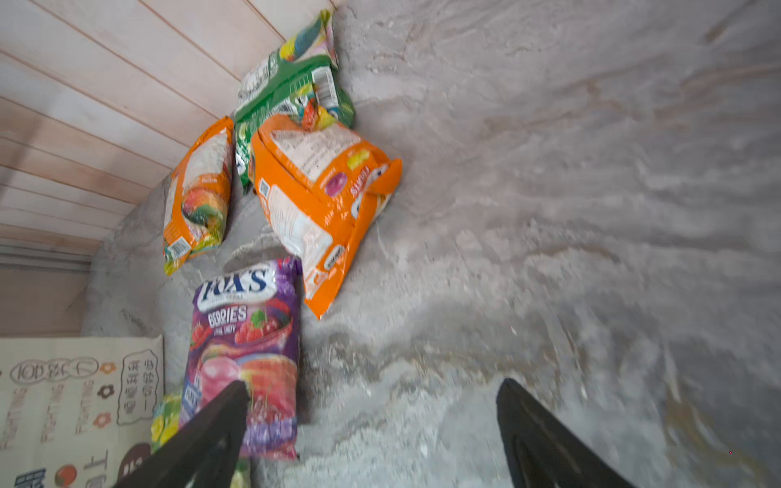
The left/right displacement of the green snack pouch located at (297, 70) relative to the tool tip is 7 centimeters to the left.
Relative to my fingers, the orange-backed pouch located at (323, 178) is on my left.
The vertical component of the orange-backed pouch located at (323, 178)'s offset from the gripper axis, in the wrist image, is 4 centimeters up.
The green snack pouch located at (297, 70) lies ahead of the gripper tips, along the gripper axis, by 23 centimeters.
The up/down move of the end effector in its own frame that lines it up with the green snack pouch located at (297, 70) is 11 centimeters up.
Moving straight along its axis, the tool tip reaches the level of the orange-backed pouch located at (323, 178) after 12 centimeters.
